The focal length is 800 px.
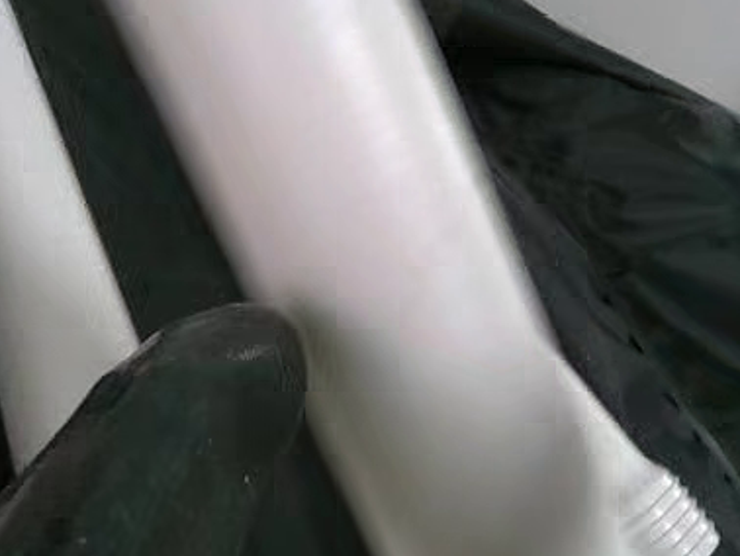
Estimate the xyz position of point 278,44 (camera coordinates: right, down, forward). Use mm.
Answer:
(-10, -27, 95)

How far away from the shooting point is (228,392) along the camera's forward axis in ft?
0.25

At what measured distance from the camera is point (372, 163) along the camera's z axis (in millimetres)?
96

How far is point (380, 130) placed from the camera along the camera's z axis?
0.10m

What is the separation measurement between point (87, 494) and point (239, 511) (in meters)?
0.02

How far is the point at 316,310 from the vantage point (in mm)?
99

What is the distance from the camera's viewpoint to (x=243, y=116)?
0.10m

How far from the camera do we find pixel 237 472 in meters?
0.08

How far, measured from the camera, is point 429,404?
0.10 meters

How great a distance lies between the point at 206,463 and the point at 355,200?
37 mm

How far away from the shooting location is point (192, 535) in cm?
6.8

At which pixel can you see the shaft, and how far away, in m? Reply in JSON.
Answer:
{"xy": [365, 316], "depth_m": 0.097}

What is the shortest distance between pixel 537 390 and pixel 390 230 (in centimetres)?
2.7

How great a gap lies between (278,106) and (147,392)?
39 millimetres

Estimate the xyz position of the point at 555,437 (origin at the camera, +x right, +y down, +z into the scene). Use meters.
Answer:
(0.023, 0.020, 0.099)
